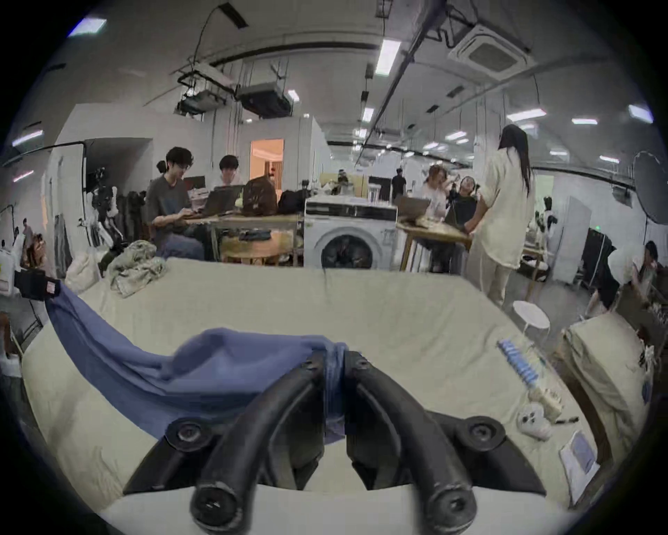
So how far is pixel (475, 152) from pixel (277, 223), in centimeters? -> approximately 676.4 centimetres
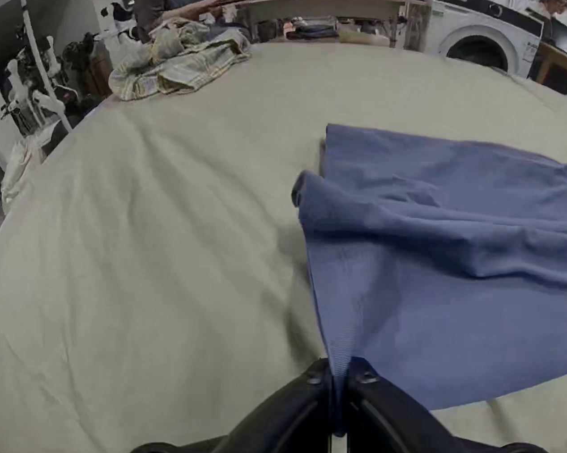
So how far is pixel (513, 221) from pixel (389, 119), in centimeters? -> approximately 21.1 centimetres
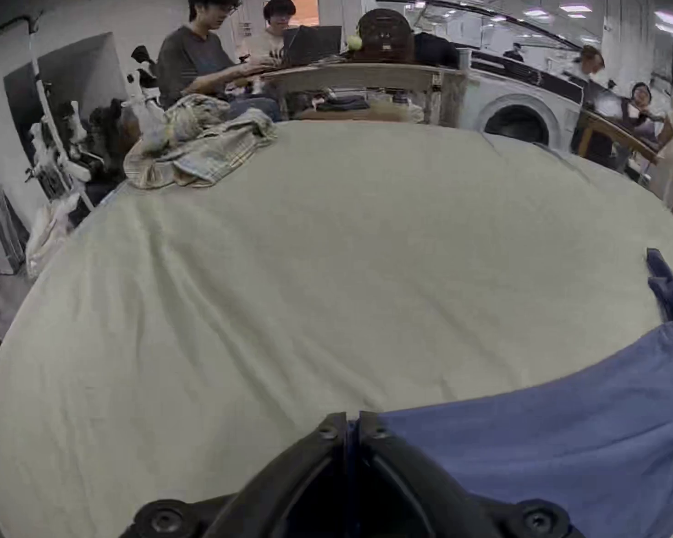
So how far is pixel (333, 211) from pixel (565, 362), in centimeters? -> approximately 29.9 centimetres
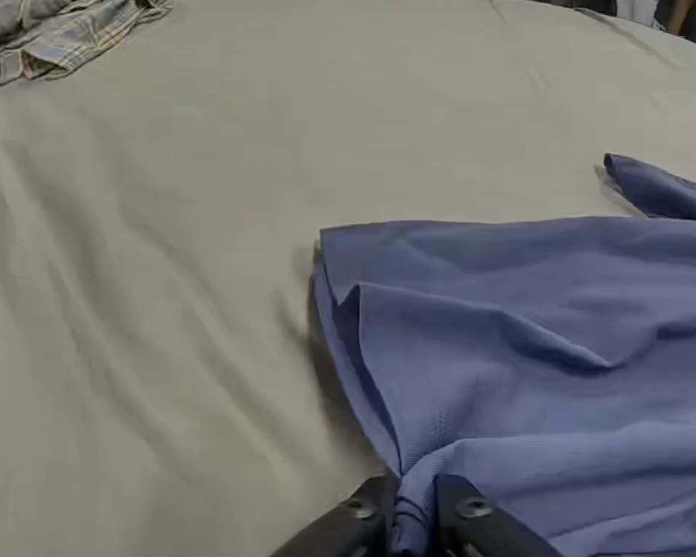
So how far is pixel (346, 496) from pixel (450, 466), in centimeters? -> approximately 4.4 centimetres
